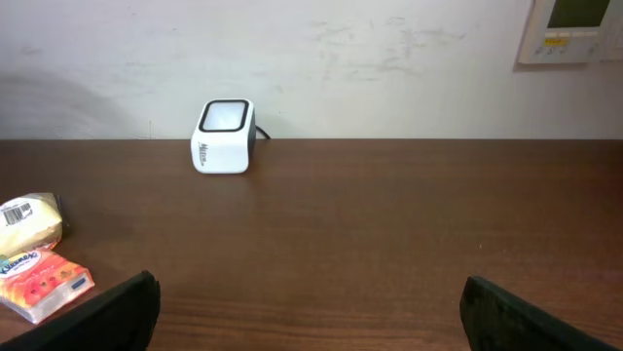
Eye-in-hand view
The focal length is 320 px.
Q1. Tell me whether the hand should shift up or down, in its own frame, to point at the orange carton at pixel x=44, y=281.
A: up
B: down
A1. B

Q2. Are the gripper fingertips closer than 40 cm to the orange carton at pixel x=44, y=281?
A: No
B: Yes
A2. B

